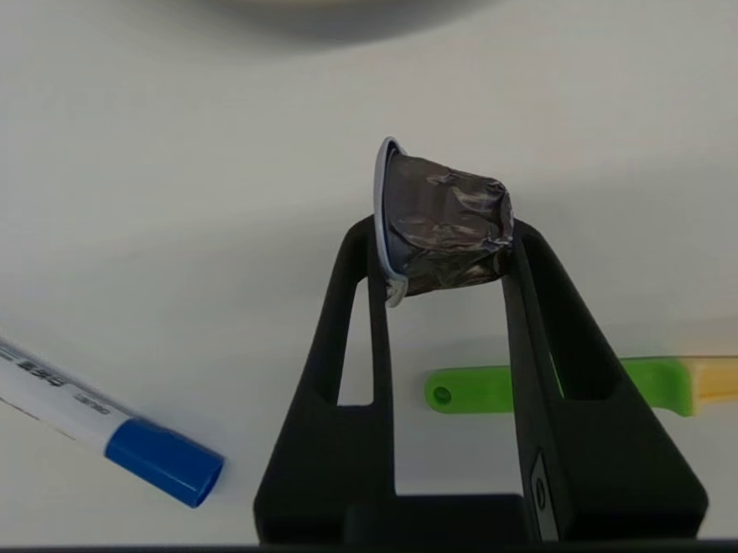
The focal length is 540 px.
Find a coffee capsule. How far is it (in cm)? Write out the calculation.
Pixel: (452, 218)
Edge pixels: (374, 225), (511, 204)
Apparent size = sqrt((511 - 374)^2 + (225 - 204)^2) = 139 px
Physical size: about 2.8 cm
Distance = focal length * physical size / apparent size = 540 * 2.8 / 139 = 10.9 cm
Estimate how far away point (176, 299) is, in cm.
19.3
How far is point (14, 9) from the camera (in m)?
0.189
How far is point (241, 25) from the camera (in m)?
0.176
